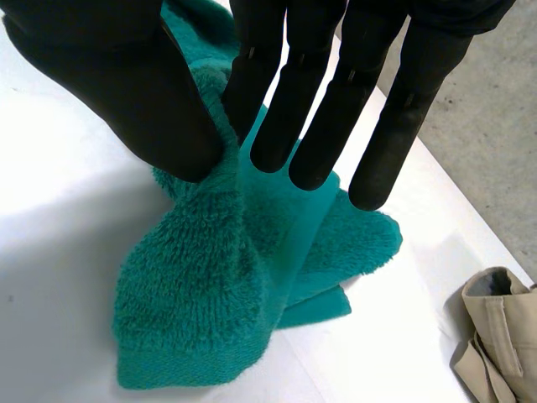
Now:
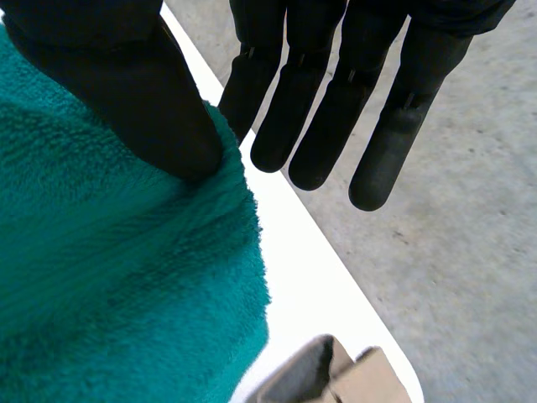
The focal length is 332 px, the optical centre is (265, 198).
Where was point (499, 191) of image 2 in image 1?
out of view
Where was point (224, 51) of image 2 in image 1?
hidden
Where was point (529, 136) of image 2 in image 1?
out of view
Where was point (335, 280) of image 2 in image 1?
[479, 230]
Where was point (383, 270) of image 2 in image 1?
[530, 223]
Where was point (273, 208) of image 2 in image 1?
[417, 161]
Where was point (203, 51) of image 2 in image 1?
hidden
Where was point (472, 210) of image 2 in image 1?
out of view
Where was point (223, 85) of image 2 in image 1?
hidden
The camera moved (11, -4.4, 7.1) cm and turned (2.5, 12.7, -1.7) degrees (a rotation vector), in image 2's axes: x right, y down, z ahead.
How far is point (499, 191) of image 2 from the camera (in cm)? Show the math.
Match in image 1: out of view, so can't triangulate
Depth by eye: about 46.4 cm
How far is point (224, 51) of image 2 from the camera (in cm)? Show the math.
Match in image 1: hidden, so can't triangulate
Depth by eye: about 61.5 cm
